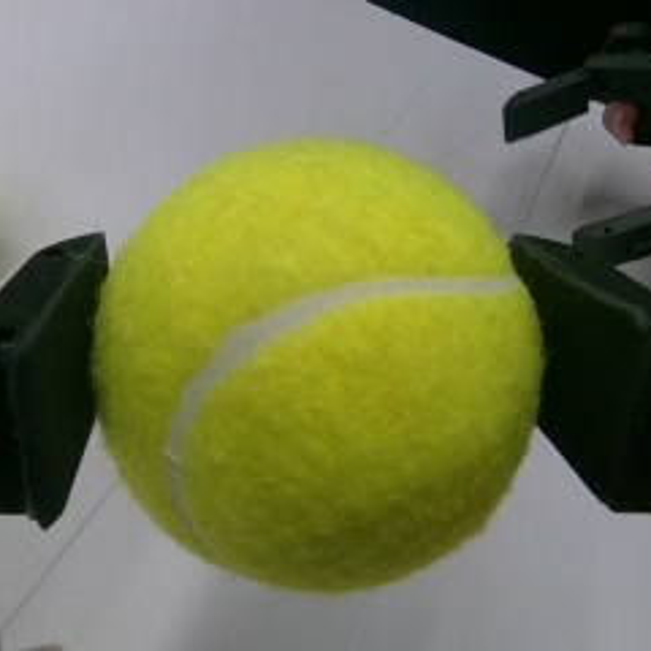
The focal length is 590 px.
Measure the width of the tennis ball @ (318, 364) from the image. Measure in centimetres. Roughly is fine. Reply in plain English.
A grasp on the tennis ball @ (318, 364) requires a jaw opening of about 7cm.

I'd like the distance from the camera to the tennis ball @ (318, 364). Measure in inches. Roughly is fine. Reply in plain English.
The tennis ball @ (318, 364) sits 3in from the camera.

